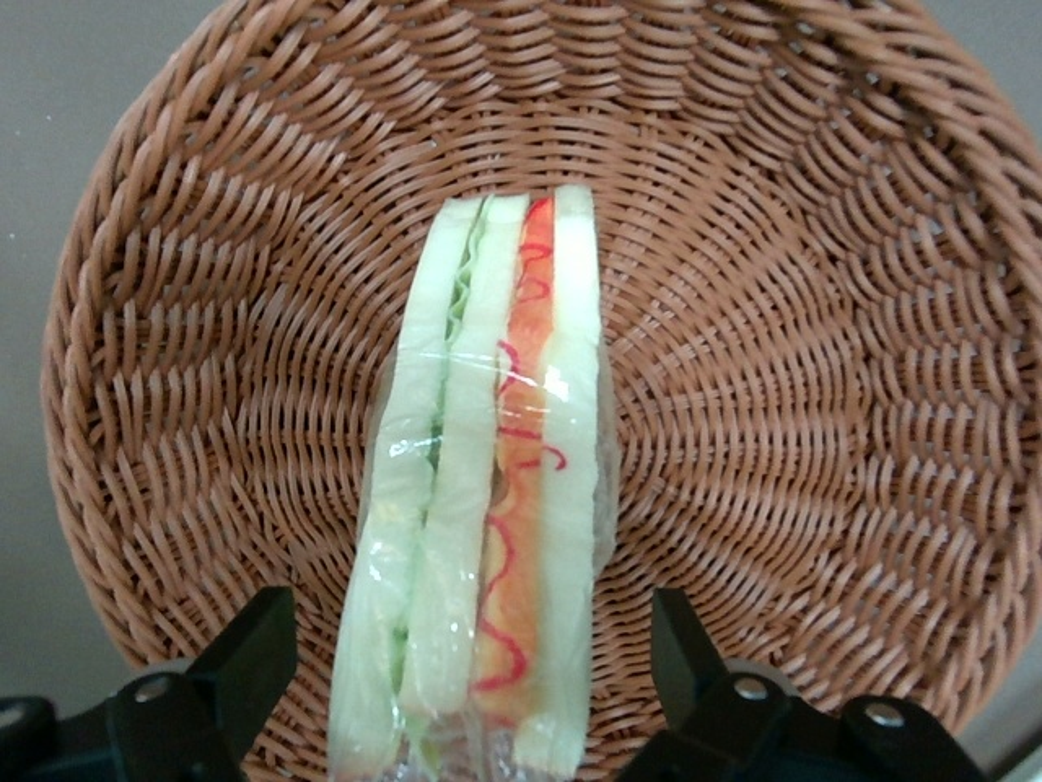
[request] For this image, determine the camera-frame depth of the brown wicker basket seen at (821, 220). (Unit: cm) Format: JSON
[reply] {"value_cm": 20.0}
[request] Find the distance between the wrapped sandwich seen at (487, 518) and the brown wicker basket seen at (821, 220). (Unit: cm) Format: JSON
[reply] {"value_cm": 14.8}
